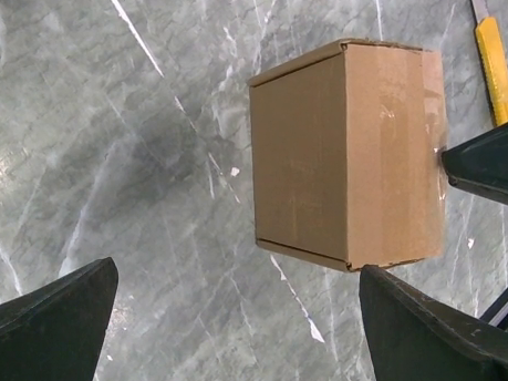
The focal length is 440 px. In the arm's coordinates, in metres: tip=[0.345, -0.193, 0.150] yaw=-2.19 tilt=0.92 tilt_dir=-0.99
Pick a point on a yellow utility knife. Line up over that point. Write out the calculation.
Yellow utility knife: at (489, 41)
Spot straight below the gripper: (152, 238)
Error right in the image ≈ 0.287 m
Error up in the image ≈ 0.166 m
Image right, in the arm's axes = (cos(yaw), sin(yaw)) = (cos(-2.19), sin(-2.19)) = (-0.580, -0.814)
Image up, in the arm's axes = (-sin(yaw), cos(yaw)) = (0.814, -0.580)
Move = error right * image right + error up * image up = 0.287 * (-0.580, -0.814) + 0.166 * (0.814, -0.580) = (-0.031, -0.330) m
Target = tip + move = (0.345, -0.193) + (-0.031, -0.330) = (0.314, -0.523) m
Distance to move = sqrt((-0.031)^2 + (-0.330)^2) = 0.331 m
Lined up before moving (within 0.02 m)? 0.331 >= 0.02, so no
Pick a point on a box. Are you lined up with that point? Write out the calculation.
Box: at (349, 117)
Spot straight below the gripper: (152, 238)
Error right in the image ≈ 0.070 m
Error up in the image ≈ 0.065 m
Image right, in the arm's axes = (cos(yaw), sin(yaw)) = (cos(-2.19), sin(-2.19)) = (-0.580, -0.814)
Image up, in the arm's axes = (-sin(yaw), cos(yaw)) = (0.814, -0.580)
Move = error right * image right + error up * image up = 0.070 * (-0.580, -0.814) + 0.065 * (0.814, -0.580) = (0.012, -0.095) m
Target = tip + move = (0.345, -0.193) + (0.012, -0.095) = (0.357, -0.288) m
Distance to move = sqrt(0.012^2 + (-0.095)^2) = 0.096 m
Lined up (within 0.02 m)? 0.096 >= 0.02, so no
